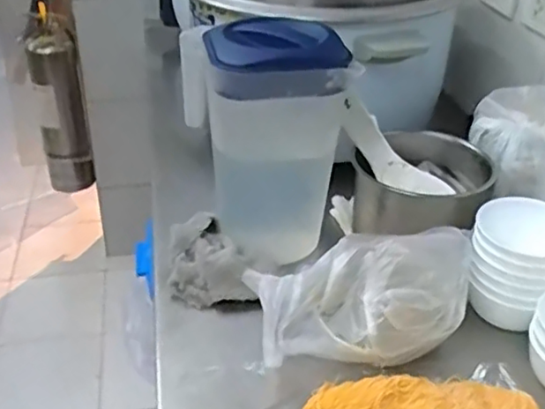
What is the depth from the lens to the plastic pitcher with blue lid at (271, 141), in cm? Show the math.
Opposite edges: (271, 17), (271, 261)
Real size across the line of sight ~ 29.7 cm
Apparent size = 261 - 17 = 244 px
Focal length ~ 620 px
Depth = focal length * real size / apparent size = 620 * 29.7 / 244 = 75.5 cm
